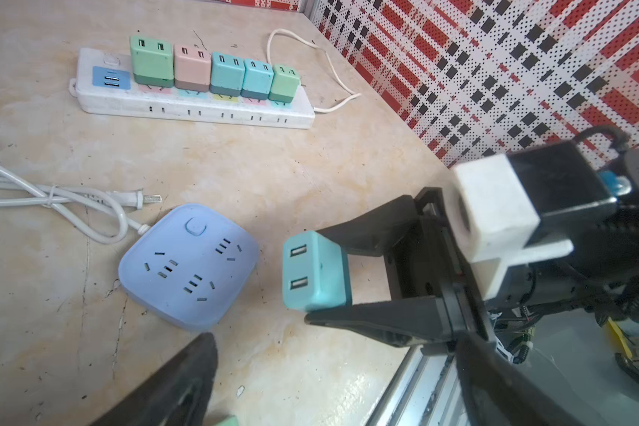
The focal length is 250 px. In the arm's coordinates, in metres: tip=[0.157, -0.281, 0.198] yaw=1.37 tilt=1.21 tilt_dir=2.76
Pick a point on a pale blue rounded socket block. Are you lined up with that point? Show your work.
Pale blue rounded socket block: pixel (317, 279)
Going straight down, the gripper lands at: (247, 395)
Offset right in the picture ≈ 0.003 m
Offset up in the picture ≈ 0.037 m
Picture right, in the arm's axes = (cos(yaw), sin(yaw)) = (cos(1.37), sin(1.37)) = (0.199, 0.980)
Picture up, in the arm's axes = (-sin(yaw), cos(yaw)) = (-0.980, 0.199)
Move = offset right × picture right + offset up × picture up = 0.003 × (0.199, 0.980) + 0.037 × (-0.980, 0.199) = (-0.036, 0.010) m
New position = tip + move = (0.157, -0.281) + (-0.036, 0.010) = (0.121, -0.271) m
Length of the move = √((-0.036)² + 0.010²) = 0.037 m
Lined up (within 0.02 m)? 0.037 ≥ 0.02, so no
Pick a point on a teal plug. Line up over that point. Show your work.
Teal plug: pixel (226, 68)
Going straight down, the gripper lands at: (247, 395)
Offset right in the picture ≈ -0.110 m
Offset up in the picture ≈ 0.323 m
Picture right, in the arm's axes = (cos(yaw), sin(yaw)) = (cos(1.37), sin(1.37)) = (0.199, 0.980)
Picture up, in the arm's axes = (-sin(yaw), cos(yaw)) = (-0.980, 0.199)
Move = offset right × picture right + offset up × picture up = -0.110 × (0.199, 0.980) + 0.323 × (-0.980, 0.199) = (-0.338, -0.044) m
New position = tip + move = (0.157, -0.281) + (-0.338, -0.044) = (-0.181, -0.325) m
Length of the move = √((-0.338)² + (-0.044)²) = 0.341 m
Lined up already (within 0.02 m)? 0.341 ≥ 0.02, so no
